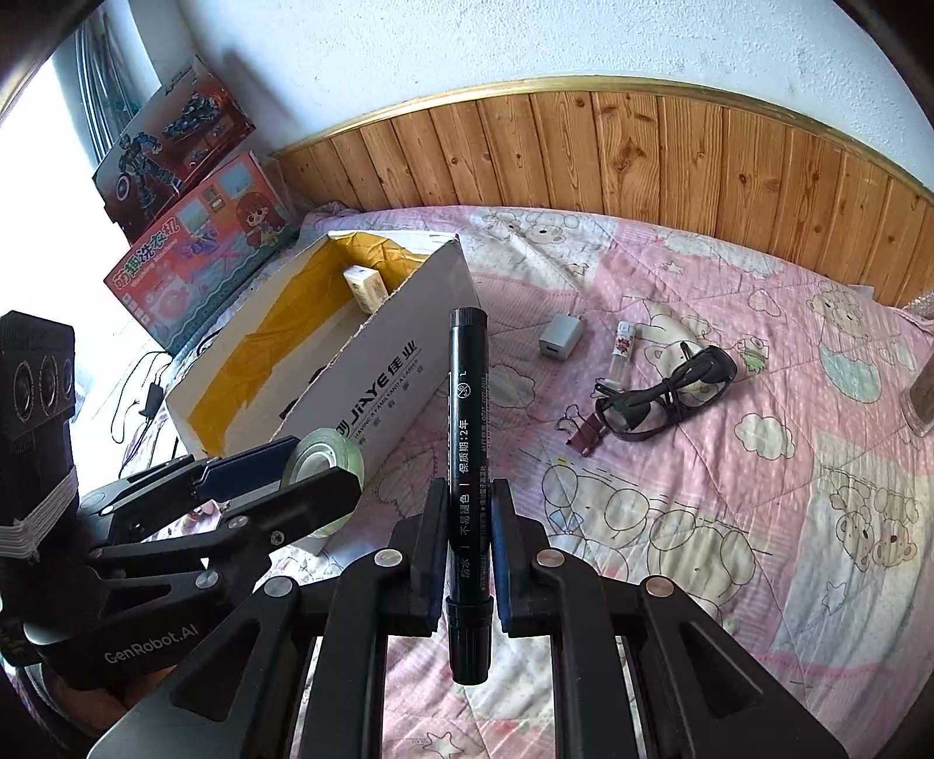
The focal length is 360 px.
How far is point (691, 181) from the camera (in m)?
0.363
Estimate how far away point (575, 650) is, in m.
0.051
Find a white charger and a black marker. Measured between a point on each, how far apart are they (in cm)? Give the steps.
White charger: at (559, 338), depth ≈ 34.0 cm
Black marker: at (468, 467), depth ≈ 11.2 cm
Gap across the image ≈ 11.9 cm
Depth gap = 34.0 - 11.2 = 22.8 cm
Distance = √(gap across the image² + depth gap²) = √(11.9² + 22.8²) = 25.7 cm
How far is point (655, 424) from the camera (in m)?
0.278
